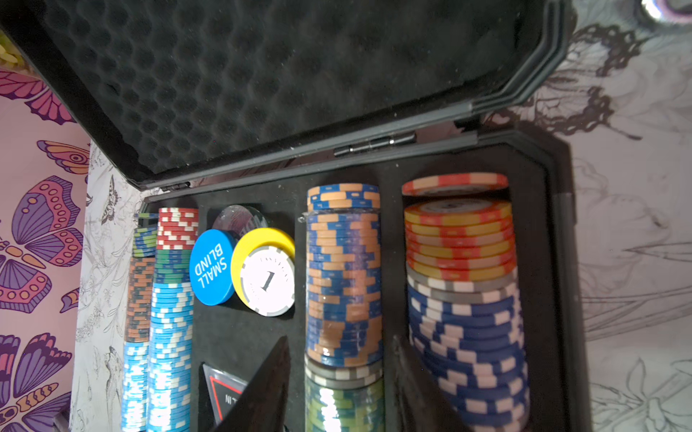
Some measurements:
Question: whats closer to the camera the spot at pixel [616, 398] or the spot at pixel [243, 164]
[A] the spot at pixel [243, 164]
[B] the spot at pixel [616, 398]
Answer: B

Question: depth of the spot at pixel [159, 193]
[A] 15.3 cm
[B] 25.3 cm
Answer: B

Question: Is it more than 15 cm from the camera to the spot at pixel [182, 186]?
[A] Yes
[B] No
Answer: A

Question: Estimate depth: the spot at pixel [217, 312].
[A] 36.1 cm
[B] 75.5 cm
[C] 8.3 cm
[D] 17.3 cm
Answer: D

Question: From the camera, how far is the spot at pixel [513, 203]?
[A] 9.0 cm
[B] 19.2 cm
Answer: A

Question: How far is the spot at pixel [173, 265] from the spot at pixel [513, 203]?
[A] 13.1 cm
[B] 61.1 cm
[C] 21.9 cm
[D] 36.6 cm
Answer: C

